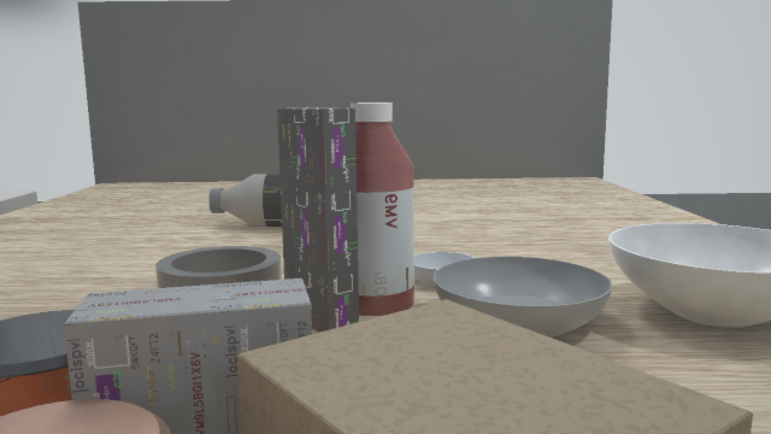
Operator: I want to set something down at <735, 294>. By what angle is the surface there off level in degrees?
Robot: 59
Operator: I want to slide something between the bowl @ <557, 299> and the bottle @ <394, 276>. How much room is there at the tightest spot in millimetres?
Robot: 20
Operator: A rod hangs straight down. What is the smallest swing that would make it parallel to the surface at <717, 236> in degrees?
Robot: 20
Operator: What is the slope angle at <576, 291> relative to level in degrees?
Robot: 49
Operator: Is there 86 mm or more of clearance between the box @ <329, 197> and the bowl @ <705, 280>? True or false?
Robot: True.
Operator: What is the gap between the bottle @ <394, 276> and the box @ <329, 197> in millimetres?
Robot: 13
